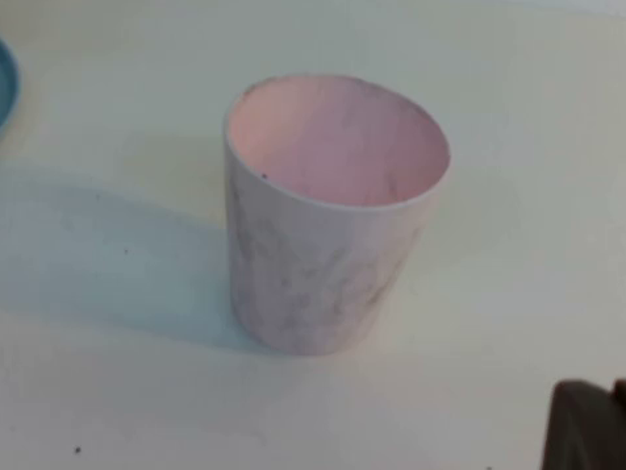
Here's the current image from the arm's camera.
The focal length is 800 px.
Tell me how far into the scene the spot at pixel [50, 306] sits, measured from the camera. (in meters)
0.302 m

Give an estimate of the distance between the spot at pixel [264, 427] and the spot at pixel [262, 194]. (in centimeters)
8.7 cm

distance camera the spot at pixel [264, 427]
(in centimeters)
28.4 cm

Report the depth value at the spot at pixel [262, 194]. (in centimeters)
25.2 cm

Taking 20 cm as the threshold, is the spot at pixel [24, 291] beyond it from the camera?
yes

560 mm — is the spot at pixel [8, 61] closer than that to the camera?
yes

